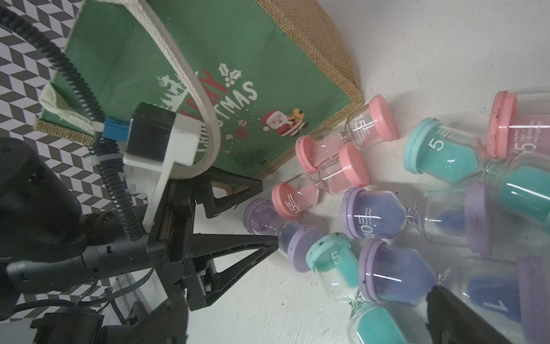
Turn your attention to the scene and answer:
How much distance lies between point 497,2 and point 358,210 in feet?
0.78

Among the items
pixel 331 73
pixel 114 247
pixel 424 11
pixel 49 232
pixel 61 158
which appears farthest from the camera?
pixel 61 158

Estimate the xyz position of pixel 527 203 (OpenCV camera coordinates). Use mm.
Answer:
(141, 16, 122)

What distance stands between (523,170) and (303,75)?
192 mm

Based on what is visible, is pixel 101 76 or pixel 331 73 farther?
pixel 331 73

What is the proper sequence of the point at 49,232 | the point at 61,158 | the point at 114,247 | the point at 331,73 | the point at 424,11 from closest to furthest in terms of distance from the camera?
1. the point at 49,232
2. the point at 114,247
3. the point at 331,73
4. the point at 424,11
5. the point at 61,158

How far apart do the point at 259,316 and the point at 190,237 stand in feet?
0.43

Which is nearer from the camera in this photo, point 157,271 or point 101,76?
point 157,271

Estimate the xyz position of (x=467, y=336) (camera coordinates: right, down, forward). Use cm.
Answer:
(5.5, 4.4, 6.4)

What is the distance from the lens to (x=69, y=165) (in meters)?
0.59

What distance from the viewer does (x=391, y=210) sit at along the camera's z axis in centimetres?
17.3

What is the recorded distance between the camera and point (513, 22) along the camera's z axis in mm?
194

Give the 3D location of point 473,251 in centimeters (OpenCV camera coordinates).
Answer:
(12.4, 4.6, 13.9)

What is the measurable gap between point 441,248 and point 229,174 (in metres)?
0.21

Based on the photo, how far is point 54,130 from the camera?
0.806 ft

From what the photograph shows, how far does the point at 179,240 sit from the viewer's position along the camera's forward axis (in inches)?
7.92

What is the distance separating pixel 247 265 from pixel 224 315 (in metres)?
0.12

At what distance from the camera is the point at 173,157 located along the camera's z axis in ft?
0.60

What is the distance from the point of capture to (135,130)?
175 millimetres

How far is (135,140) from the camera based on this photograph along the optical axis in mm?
177

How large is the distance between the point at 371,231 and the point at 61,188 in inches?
9.15

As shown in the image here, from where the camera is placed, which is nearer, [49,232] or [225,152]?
[49,232]

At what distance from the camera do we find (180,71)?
0.19m
